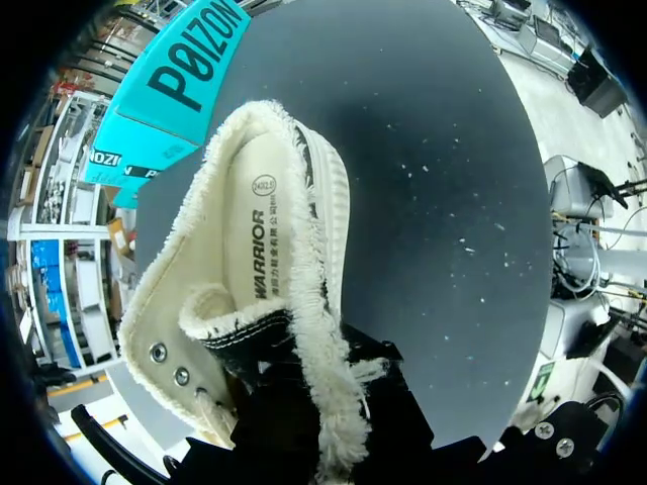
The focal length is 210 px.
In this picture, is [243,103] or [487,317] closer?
[487,317]

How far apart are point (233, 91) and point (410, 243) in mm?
321

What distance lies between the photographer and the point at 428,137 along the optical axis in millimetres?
157

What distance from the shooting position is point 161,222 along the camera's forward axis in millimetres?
271

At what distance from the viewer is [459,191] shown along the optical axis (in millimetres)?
150

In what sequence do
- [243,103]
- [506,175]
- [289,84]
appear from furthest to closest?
[243,103] → [289,84] → [506,175]

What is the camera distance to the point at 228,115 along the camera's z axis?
227 millimetres

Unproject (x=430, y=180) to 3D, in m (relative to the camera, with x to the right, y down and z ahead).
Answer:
(0.080, -0.058, 0.158)

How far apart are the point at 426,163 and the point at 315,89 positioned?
5.79 inches

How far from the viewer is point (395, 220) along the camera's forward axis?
16.7cm

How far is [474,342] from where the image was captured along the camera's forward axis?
0.472ft

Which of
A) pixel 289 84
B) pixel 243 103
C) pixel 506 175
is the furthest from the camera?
pixel 243 103

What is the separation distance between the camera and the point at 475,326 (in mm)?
145

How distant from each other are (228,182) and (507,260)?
22.3 cm

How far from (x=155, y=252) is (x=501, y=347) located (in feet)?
1.624

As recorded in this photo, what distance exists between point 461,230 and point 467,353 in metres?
0.108

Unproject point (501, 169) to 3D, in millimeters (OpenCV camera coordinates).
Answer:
(151, -72, 136)

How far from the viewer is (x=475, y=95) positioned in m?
0.138

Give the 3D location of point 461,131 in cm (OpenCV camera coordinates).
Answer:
(11.7, -10.8, 14.7)

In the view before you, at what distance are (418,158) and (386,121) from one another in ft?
0.154

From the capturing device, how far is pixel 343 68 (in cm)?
17.9
